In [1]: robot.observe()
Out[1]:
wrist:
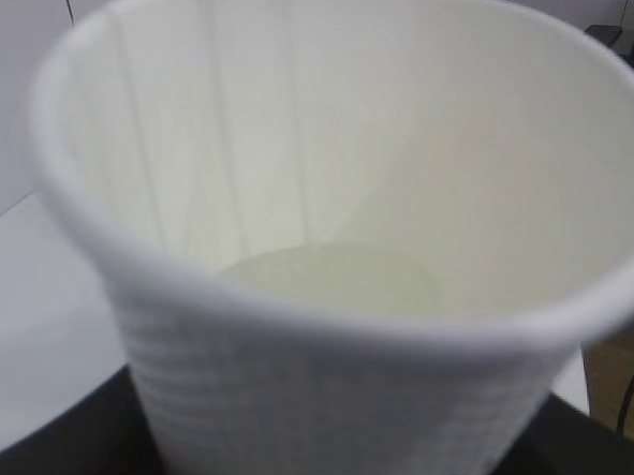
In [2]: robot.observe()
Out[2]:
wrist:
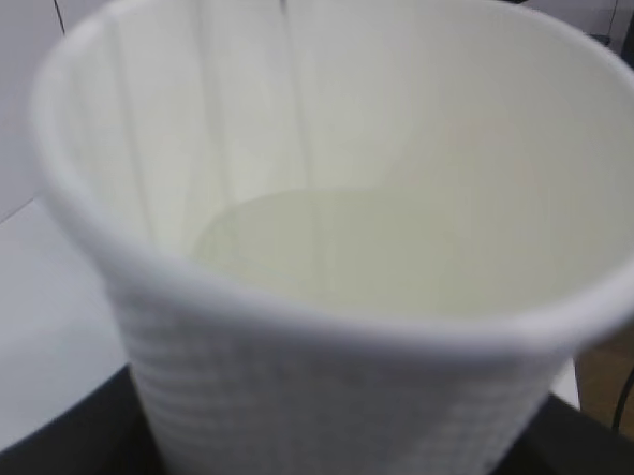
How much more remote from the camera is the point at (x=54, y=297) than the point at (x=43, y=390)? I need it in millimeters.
Roughly 92 millimetres.
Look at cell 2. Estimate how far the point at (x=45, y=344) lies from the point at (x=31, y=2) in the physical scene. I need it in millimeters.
Roughly 379 millimetres.
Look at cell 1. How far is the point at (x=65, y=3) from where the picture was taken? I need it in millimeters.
Roughly 604 millimetres.
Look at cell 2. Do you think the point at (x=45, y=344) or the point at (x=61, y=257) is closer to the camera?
The point at (x=45, y=344).
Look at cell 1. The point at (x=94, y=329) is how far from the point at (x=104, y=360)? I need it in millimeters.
Roughly 40 millimetres.
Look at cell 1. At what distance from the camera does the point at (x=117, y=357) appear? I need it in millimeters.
Roughly 422 millimetres.
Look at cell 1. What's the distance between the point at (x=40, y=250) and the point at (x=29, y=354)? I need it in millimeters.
Roughly 152 millimetres.
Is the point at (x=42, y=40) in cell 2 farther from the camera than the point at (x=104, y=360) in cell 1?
Yes.
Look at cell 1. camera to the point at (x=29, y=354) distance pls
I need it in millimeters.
Roughly 428 millimetres.
